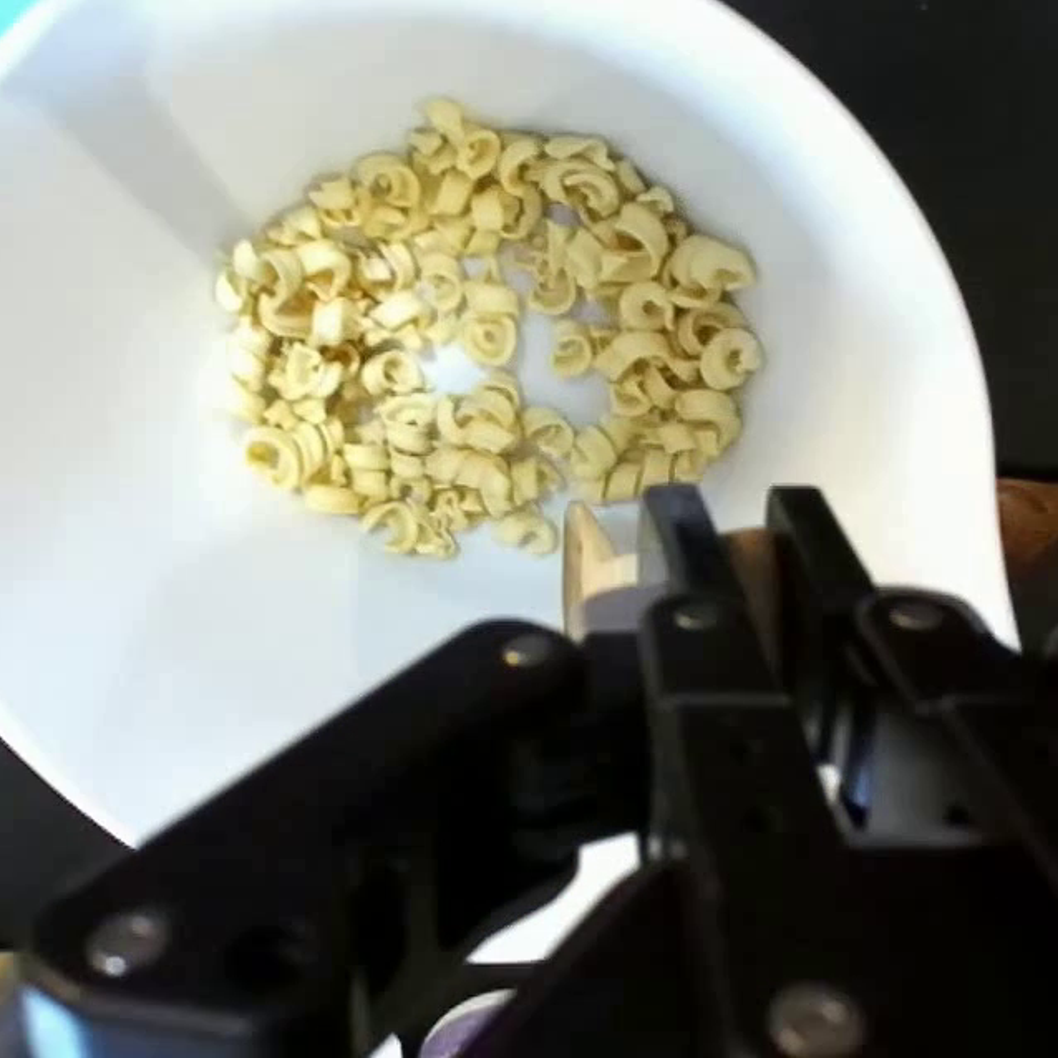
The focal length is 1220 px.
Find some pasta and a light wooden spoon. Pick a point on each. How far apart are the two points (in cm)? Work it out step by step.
Pasta: at (365, 281), depth ≈ 43.1 cm
Light wooden spoon: at (1043, 508), depth ≈ 42.6 cm
Gap in the image plane ≈ 25.2 cm
Depth gap = 43.1 - 42.6 = 0.5 cm
Straight-line distance = √(gap in the image plane² + depth gap²) = √(25.2² + 0.5²) = 25.2 cm
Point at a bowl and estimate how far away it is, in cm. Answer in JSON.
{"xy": [219, 43], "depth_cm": 33.5}
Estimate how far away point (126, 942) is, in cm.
8.5
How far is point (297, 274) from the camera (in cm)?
42.4
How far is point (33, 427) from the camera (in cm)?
36.7
